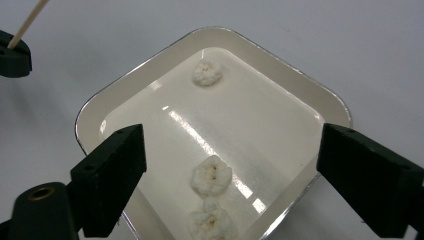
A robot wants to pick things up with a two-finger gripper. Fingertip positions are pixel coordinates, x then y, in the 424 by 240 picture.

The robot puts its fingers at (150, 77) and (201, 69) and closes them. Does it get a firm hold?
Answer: No

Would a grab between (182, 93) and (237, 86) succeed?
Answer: No

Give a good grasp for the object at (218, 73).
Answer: [[181, 81], [234, 73]]

